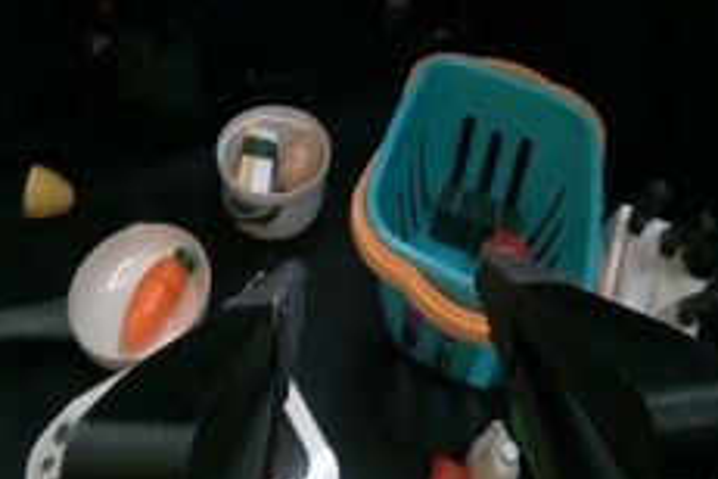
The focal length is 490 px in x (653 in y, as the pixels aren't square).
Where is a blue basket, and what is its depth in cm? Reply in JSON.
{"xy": [474, 150], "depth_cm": 54.5}
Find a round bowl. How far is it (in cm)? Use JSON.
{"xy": [101, 293], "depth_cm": 43.3}
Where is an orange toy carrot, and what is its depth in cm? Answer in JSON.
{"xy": [163, 284], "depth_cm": 43.0}
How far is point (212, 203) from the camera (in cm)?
53.8
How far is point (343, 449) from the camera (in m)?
0.385
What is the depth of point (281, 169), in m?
0.495
